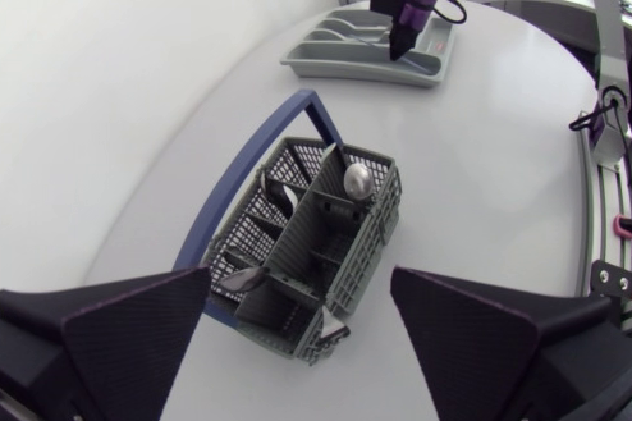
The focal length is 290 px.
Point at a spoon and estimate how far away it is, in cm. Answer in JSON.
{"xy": [355, 177], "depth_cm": 25.9}
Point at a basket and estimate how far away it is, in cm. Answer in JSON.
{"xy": [314, 237], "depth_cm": 34.3}
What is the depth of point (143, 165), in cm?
66.1
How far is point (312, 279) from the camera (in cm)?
35.2
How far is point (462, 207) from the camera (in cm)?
35.0
